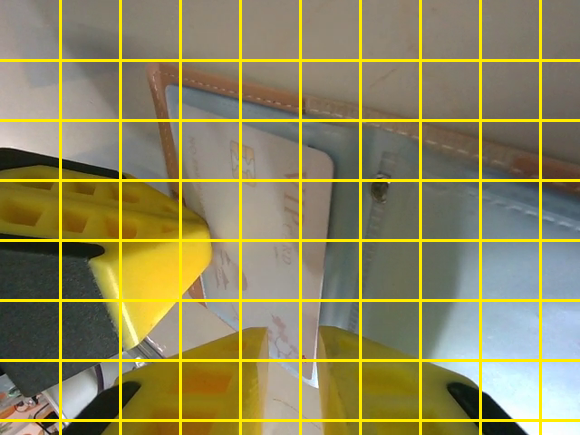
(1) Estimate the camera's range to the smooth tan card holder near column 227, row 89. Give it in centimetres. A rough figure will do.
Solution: 9 cm.
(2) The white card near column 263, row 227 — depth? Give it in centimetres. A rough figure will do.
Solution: 10 cm.
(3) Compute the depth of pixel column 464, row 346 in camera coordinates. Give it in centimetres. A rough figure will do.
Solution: 8 cm.
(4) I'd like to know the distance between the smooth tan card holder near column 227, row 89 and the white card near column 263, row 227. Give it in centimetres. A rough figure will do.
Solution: 4 cm.
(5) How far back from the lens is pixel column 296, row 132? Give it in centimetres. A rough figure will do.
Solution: 8 cm.
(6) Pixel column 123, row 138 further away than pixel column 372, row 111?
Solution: Yes.
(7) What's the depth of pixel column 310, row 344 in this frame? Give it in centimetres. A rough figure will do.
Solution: 12 cm.
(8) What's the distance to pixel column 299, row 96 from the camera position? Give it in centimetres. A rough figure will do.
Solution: 8 cm.
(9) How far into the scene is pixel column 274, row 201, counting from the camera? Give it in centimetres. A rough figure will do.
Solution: 10 cm.
